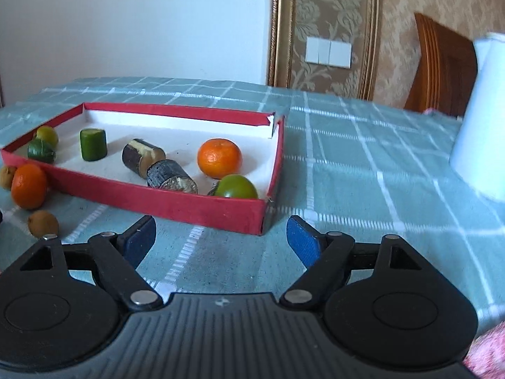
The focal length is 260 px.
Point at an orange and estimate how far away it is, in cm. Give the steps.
Pixel: (219, 156)
Edges: (197, 158), (241, 158)
Size in the image = 241 - 197 = 44 px
True size ≈ 4.3 cm
Depth = focal length · true size / size in the image = 260 · 4.3 / 44 = 25.4 cm
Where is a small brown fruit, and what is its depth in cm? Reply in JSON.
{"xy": [41, 223], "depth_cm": 16.4}
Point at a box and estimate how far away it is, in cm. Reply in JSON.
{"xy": [178, 130], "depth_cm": 36.4}
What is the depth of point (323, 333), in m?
0.043
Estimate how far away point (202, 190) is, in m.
0.246
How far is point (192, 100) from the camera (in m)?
0.517
